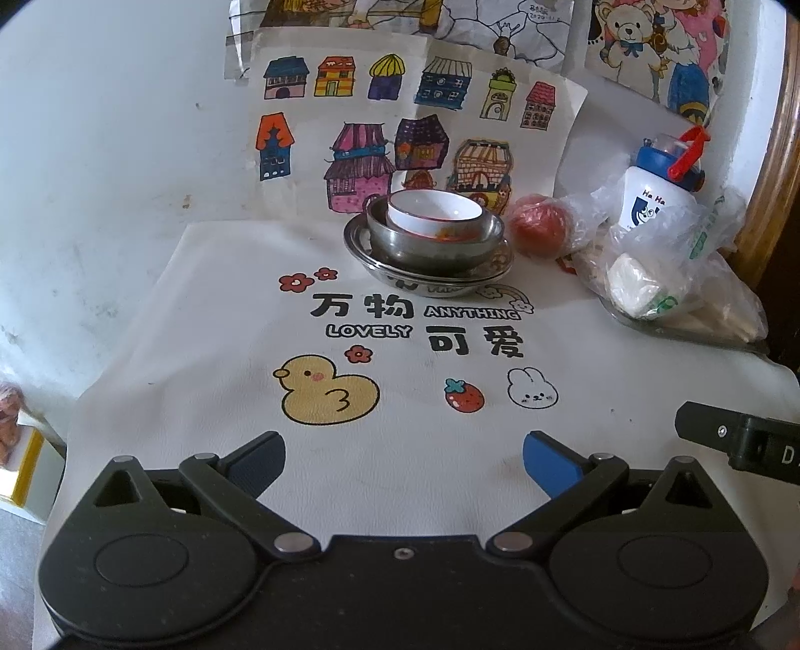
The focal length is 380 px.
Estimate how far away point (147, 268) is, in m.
0.424
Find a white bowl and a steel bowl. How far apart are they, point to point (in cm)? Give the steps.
White bowl: at (426, 215), depth ≈ 31.8 cm
Steel bowl: at (412, 251), depth ≈ 29.8 cm
Offset across the image ≈ 4.1 cm
Depth offset = 31.8 - 29.8 = 2.0 cm
Distance = √(offset across the image² + depth offset²) = √(4.1² + 2.0²) = 4.6 cm
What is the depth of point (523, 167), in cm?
40.0
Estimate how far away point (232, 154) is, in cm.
35.0
